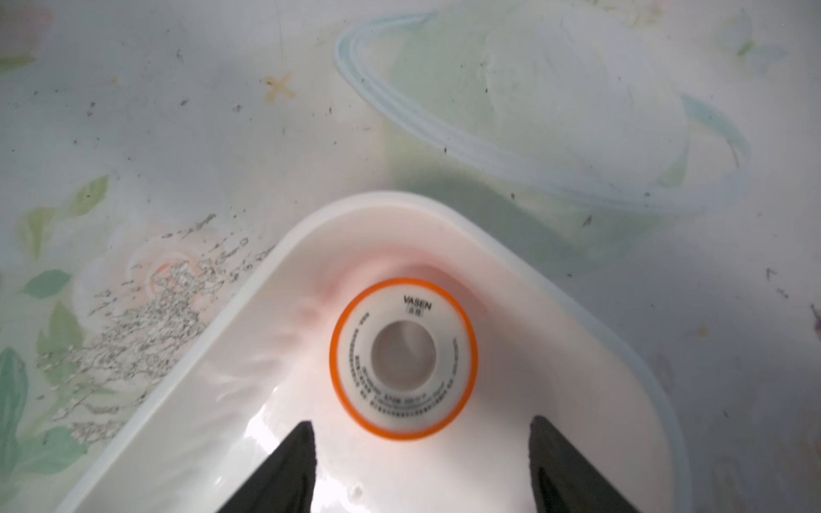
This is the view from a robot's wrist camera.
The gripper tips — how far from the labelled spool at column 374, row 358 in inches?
1.9 inches
